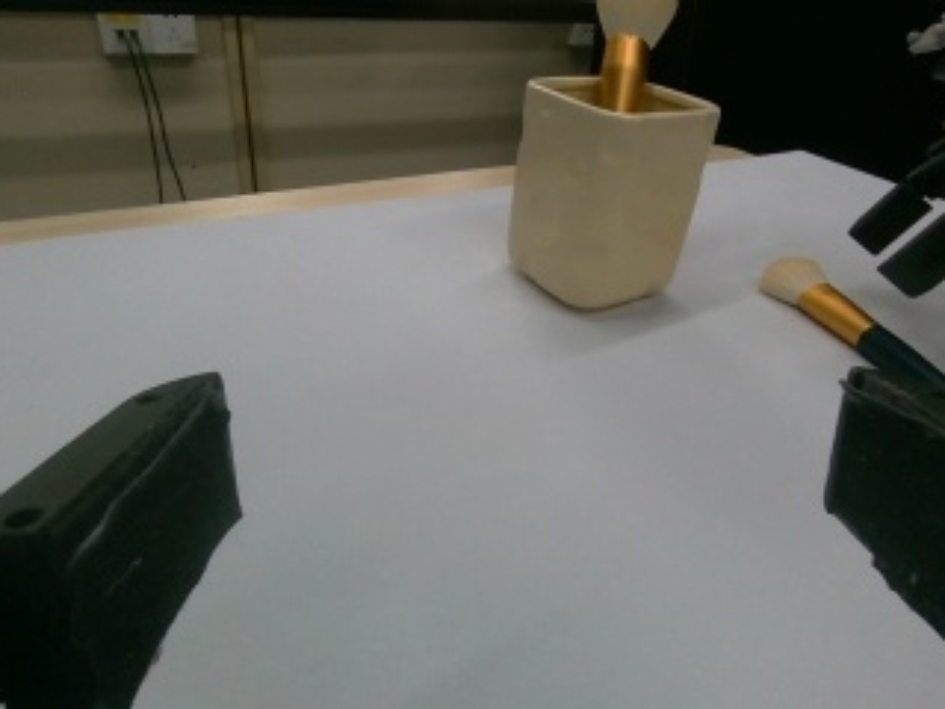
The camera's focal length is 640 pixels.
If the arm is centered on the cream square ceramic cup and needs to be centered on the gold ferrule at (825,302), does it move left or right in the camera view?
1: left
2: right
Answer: 2
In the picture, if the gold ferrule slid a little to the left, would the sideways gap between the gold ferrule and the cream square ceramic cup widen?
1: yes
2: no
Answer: 2
